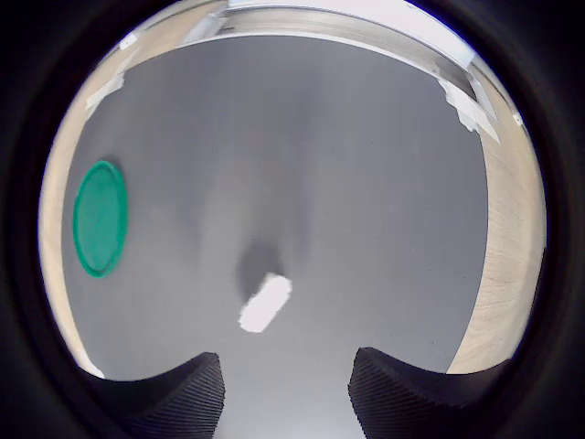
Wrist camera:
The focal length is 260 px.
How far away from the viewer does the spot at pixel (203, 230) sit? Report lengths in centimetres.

12.8 cm

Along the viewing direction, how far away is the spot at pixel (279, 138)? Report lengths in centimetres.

13.1 cm

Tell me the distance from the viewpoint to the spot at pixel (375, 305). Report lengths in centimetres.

12.9 cm

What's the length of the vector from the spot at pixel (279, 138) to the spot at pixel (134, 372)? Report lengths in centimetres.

21.4 cm

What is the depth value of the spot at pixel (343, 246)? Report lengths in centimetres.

13.0 cm

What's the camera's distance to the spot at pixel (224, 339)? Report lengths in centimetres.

12.7 cm

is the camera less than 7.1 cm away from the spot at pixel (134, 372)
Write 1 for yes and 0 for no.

0

